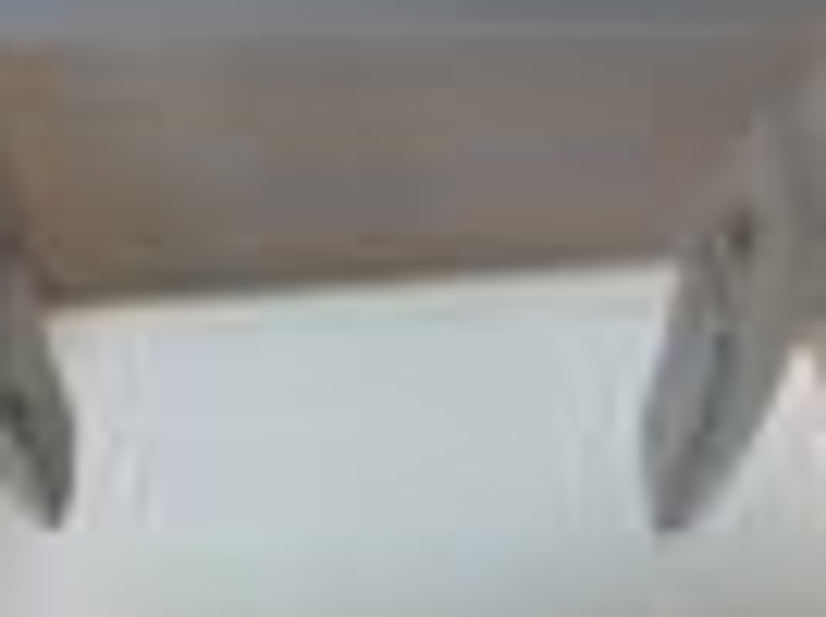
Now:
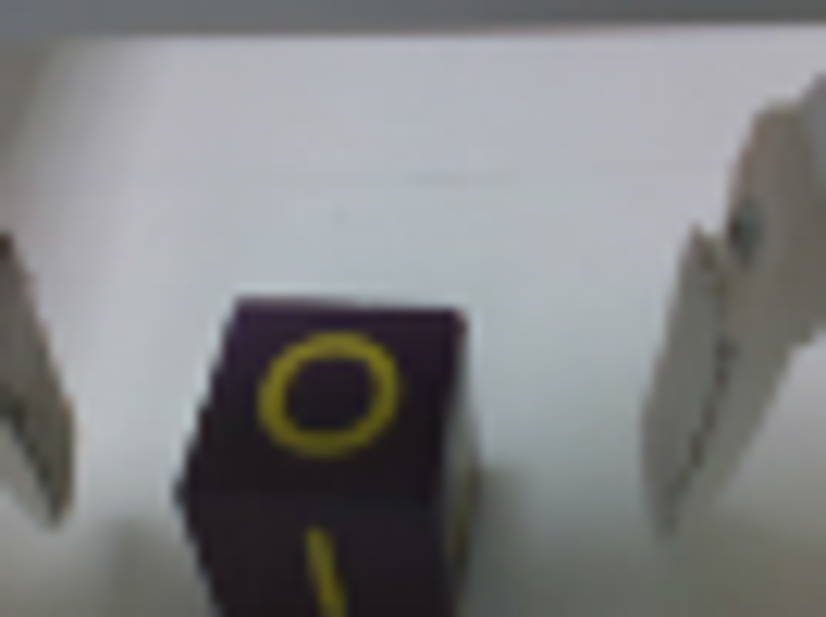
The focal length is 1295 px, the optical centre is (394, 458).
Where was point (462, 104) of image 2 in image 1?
[365, 471]
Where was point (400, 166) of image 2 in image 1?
[307, 547]
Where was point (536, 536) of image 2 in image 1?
out of view
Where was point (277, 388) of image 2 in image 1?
out of view
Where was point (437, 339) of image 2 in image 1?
out of view
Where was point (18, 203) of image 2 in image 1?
out of view
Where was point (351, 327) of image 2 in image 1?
out of view
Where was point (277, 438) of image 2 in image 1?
out of view
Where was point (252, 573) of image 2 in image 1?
out of view
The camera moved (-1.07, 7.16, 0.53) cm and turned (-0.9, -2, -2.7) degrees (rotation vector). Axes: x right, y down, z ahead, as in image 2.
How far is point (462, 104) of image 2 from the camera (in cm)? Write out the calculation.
Match in image 1: (365, 471)
Lens distortion: small
Corrected for the turn = (365, 471) rotated by (0.9, 2, 2.7) degrees = (410, 450)
Shift in y = 450 - 104 = 346 px
Pixels from centre = 450 - 458 = -8 px
Depth = (focal length × move down - pixels from centre × move ahead) / shift = (1295 × 7.16 - (-8) × 0.53) / 346 = (9272.2 - (-4.24)) / 346 = 9276.44 / 346 = 26.8 cm
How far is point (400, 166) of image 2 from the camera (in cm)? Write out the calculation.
Match in image 1: (307, 547)
Lens distortion: small
Corrected for the turn = (307, 547) rotated by (0.9, 2, 2.7) degrees = (349, 523)
Shift in y = 523 - 166 = 357 px
Pixels from centre = 523 - 458 = 65 px
Depth = (focal length × move down - pixels from centre × move ahead) / shift = (1295 × 7.16 - 65 × 0.53) / 357 = (9272.2 - 34.45) / 357 = 9237.75 / 357 = 25.9 cm
